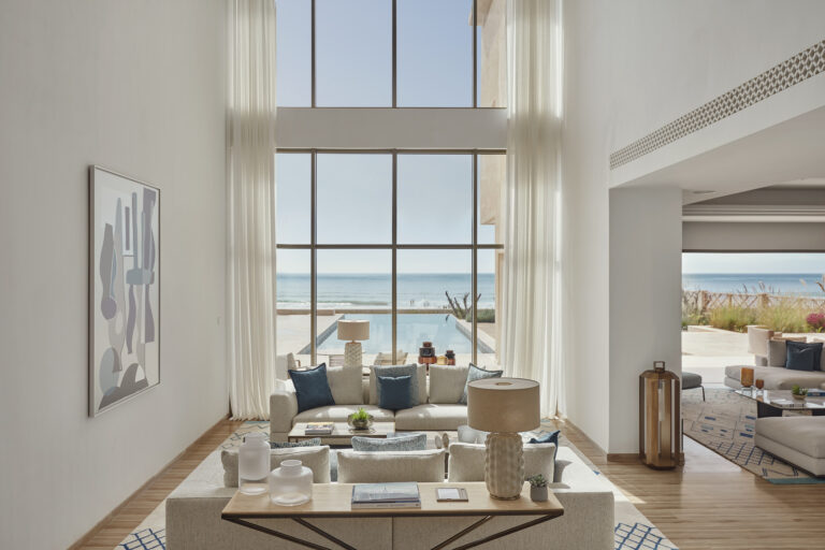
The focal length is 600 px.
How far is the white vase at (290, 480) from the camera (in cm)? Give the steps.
Endpoints: (290, 459), (290, 506)
True size ≈ 26.4 cm
Size in pixels = 506 − 459 = 47 px
Distance from the camera = focal length × true size / size in pixels = 600 × 26.4 / 47 = 337.0 cm
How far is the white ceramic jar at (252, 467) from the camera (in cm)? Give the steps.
Endpoints: (255, 432), (254, 495)
True size ≈ 36.7 cm
Size in pixels = √((255 − 254)² + (495 − 432)²) = 63 px
Distance from the camera = focal length × true size / size in pixels = 600 × 36.7 / 63 = 349.5 cm
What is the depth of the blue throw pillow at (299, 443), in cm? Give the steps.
Endpoints: (270, 445), (321, 442)
True size ≈ 35.1 cm
Size in pixels = √((321 − 270)² + (445 − 442)²) = 51 px
Distance from the camera = focal length × true size / size in pixels = 600 × 35.1 / 51 = 412.9 cm
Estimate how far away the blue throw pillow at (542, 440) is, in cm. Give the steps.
Endpoints: (528, 442), (558, 442)
True size ≈ 21.1 cm
Size in pixels = 558 − 528 = 30 px
Distance from the camera = focal length × true size / size in pixels = 600 × 21.1 / 30 = 422.0 cm
